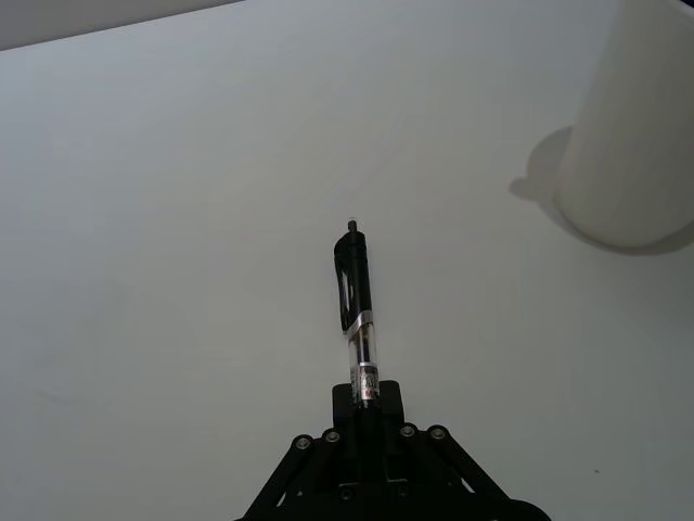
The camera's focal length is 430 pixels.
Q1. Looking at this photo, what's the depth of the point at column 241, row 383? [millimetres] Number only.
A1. 190

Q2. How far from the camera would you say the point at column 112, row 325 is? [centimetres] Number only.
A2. 20.6

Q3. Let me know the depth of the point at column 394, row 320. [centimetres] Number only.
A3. 20.1

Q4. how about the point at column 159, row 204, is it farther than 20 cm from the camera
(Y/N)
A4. Y.

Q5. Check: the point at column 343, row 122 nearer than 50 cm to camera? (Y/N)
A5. Y.

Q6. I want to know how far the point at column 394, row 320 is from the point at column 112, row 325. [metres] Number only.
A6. 0.136

